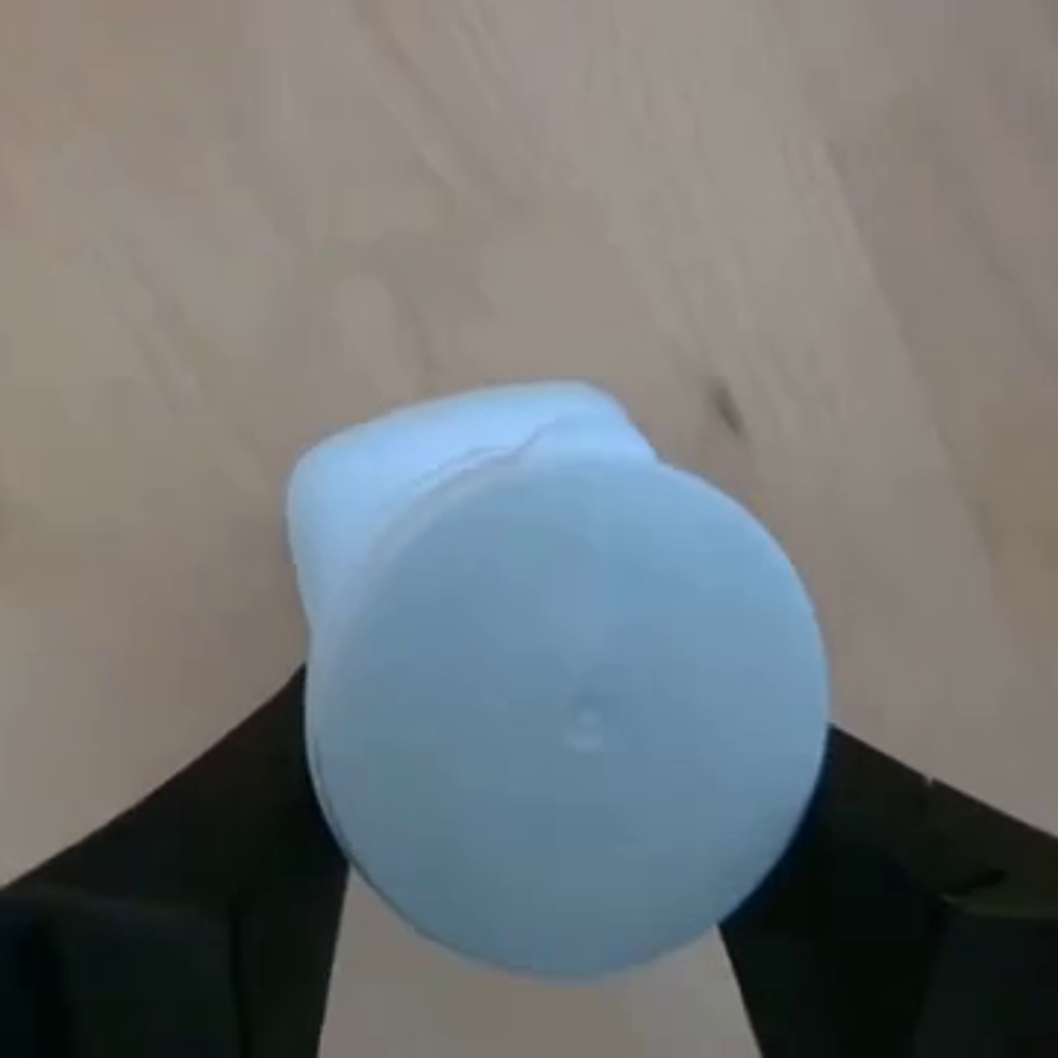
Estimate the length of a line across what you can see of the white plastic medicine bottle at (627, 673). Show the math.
Actual size: about 4.0 cm
Endpoints: (307, 705), (825, 654)
Size in the image = sqrt((825 - 307)^2 + (705 - 654)^2) = 521 px
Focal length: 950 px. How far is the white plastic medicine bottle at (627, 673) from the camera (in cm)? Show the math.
Distance = focal length * actual size / size in the image = 950 * 4.0 / 521 = 7.3 cm
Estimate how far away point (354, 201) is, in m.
0.165
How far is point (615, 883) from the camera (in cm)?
7.2
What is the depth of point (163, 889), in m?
0.058
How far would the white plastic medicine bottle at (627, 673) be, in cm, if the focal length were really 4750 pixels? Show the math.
Distance = focal length * actual size / size in the image = 4750 * 4.0 / 521 = 36.5 cm
